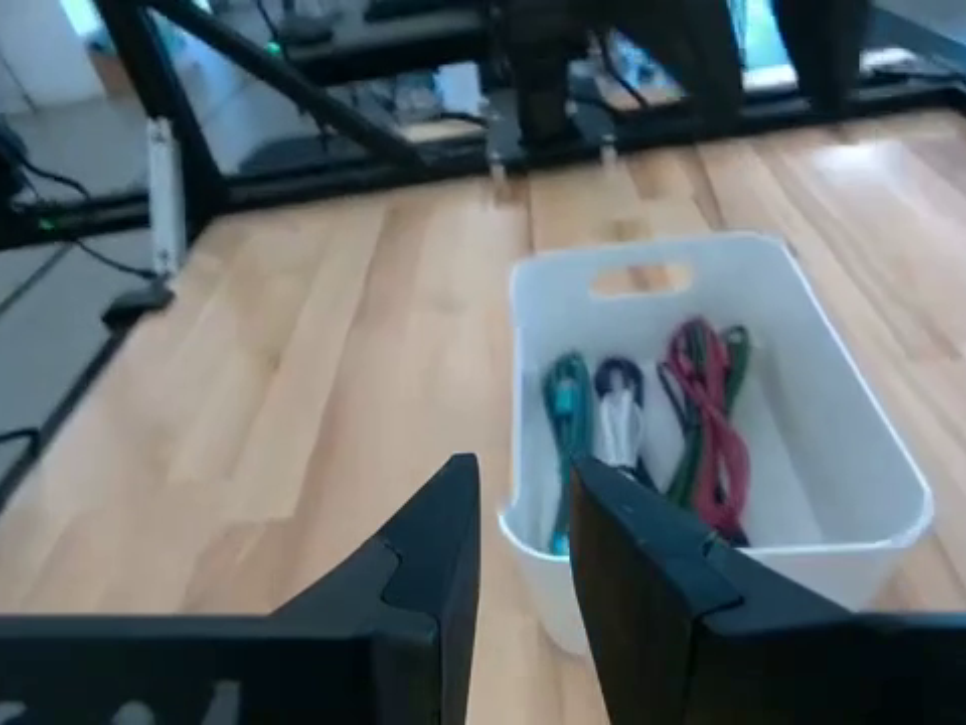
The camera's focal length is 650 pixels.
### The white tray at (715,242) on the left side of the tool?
No

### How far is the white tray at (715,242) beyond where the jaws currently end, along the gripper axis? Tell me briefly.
The gripper's remaining advance to be level with the white tray at (715,242) is 9.4 in.

